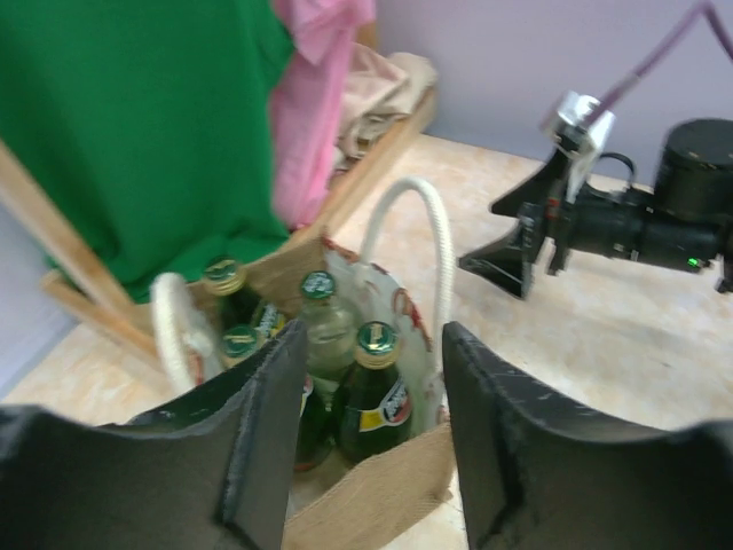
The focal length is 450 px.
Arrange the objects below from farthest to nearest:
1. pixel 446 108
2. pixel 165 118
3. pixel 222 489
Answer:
1. pixel 446 108
2. pixel 165 118
3. pixel 222 489

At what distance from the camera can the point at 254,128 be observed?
0.40 meters

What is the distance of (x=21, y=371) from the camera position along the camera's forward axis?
1.621 ft

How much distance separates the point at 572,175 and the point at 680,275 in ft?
0.86

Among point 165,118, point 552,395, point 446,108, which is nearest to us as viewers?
point 552,395

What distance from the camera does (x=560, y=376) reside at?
44.9 cm

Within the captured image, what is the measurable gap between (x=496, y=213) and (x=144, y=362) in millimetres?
426

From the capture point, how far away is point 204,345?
1.105ft

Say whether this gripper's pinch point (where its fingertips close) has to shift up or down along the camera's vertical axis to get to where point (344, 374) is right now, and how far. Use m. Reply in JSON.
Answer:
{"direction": "down", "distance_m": 0.058}

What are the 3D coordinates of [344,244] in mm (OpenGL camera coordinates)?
(-36, 40, -580)

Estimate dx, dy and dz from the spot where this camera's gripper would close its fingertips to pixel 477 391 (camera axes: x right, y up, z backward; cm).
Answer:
(2.1, -0.5, 5.7)

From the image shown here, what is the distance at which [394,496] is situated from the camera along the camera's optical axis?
0.980ft

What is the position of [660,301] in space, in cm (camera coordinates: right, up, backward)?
(32.4, -3.0, -49.8)

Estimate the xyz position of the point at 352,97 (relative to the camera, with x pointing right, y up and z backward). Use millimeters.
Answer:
(-28, 251, -632)

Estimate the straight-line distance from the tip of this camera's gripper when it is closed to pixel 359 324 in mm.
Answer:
220

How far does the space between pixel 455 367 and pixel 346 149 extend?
56.7 centimetres

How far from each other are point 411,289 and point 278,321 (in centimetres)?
20.0

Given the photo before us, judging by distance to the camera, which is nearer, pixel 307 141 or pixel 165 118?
pixel 165 118

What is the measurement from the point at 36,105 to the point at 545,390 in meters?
0.42

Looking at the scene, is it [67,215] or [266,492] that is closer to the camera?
[266,492]

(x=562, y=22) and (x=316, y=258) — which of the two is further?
(x=562, y=22)

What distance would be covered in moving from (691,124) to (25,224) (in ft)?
1.73

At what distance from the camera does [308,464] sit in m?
0.39

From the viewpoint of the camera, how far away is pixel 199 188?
0.47 m

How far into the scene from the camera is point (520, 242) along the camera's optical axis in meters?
0.38

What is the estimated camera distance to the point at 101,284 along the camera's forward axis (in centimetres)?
41.5

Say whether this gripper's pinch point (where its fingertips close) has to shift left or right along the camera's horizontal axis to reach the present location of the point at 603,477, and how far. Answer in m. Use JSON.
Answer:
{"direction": "right", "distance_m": 0.024}
